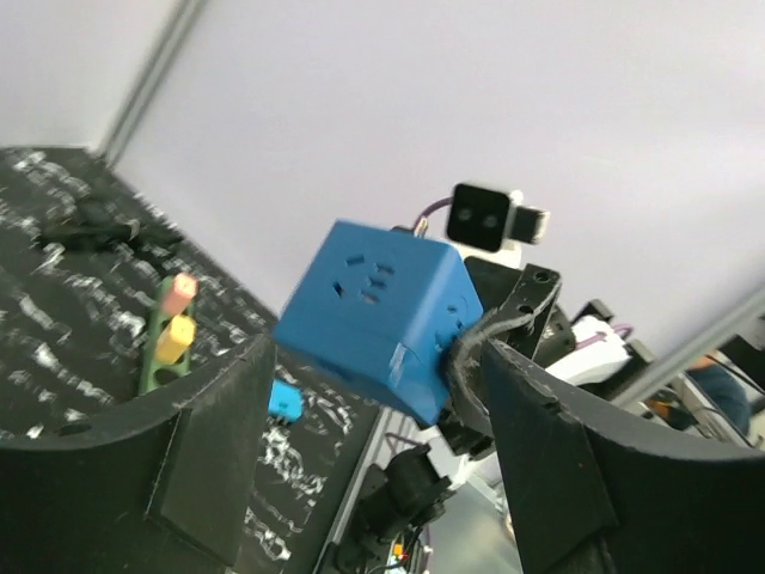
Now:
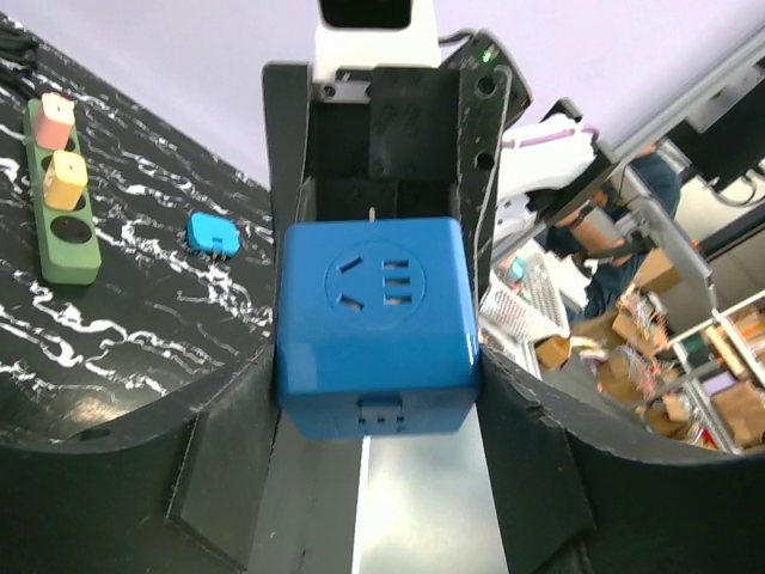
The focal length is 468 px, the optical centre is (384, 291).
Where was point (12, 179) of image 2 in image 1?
[134, 336]
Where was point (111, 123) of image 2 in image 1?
[217, 299]
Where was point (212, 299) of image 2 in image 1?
[267, 460]
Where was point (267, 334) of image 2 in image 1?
[312, 503]
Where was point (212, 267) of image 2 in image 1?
[273, 429]
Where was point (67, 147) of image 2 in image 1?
[182, 315]
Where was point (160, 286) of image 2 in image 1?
hidden
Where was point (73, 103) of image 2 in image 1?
[195, 282]
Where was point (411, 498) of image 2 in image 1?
out of view
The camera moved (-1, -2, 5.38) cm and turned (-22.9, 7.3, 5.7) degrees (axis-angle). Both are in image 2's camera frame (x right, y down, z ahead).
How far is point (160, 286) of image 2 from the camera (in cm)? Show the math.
Match in image 1: hidden, so can't triangulate
Estimated depth ≈ 54.6 cm
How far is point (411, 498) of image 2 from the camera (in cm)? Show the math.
Match in image 1: out of view, so can't triangulate
Estimated depth ≈ 60.1 cm
